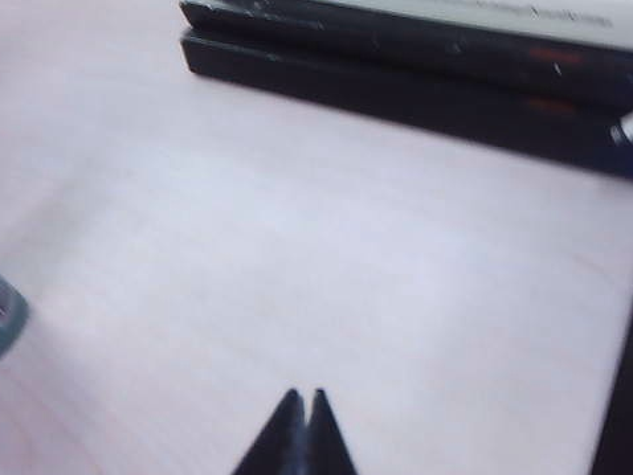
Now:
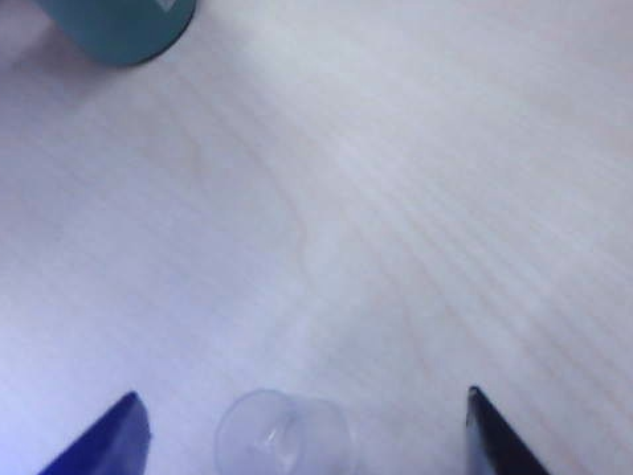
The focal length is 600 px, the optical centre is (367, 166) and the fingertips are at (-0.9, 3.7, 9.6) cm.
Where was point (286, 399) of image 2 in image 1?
out of view
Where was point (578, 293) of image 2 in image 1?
out of view
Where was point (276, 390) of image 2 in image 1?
out of view
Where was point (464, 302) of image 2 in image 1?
out of view
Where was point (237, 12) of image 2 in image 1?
[65, 320]
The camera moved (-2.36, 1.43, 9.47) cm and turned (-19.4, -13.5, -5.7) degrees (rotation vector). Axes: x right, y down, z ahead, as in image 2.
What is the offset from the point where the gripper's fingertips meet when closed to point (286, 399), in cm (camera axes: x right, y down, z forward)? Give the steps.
Match in image 1: out of view, so can't triangulate
Depth ≈ 14.6 cm
Right of the camera = (x - centre x) × depth / focal length = (286 - 367) × 14.6 / 600 = -2.0 cm
Down from the camera = (y - centre y) × depth / focal length = (399 - 166) × 14.6 / 600 = 5.7 cm
From the fingertips = (right, down, depth) - fingertips = (-2.0, 5.7, 14.6) - (-0.9, 3.7, 9.6) = (-1.1, 2.0, 5.0) cm
Would the fingertips close on that exact spot? no
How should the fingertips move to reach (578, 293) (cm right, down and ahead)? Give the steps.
Match in image 1: out of view, so can't triangulate
Depth ≈ 13.7 cm
Right of the camera = (x - centre x) × depth / focal length = (578 - 367) × 13.7 / 600 = 4.8 cm
Down from the camera = (y - centre y) × depth / focal length = (293 - 166) × 13.7 / 600 = 2.9 cm
From the fingertips = (right, down, depth) - fingertips = (4.8, 2.9, 13.7) - (-0.9, 3.7, 9.6) = (5.7, -0.8, 4.1) cm
Would the fingertips close on that exact spot? no
